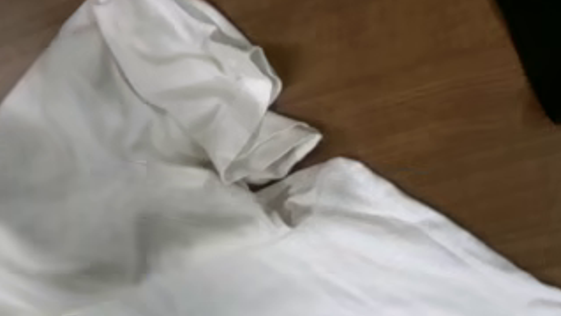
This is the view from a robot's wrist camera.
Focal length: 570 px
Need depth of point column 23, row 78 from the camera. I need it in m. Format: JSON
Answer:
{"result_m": 0.41}
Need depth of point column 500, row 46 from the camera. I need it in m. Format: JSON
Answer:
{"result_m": 0.34}
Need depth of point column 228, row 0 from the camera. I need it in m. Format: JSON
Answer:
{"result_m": 0.38}
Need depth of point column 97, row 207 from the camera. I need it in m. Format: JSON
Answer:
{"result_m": 0.40}
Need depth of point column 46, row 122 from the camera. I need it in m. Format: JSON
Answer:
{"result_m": 0.40}
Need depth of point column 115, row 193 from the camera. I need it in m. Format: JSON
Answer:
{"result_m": 0.40}
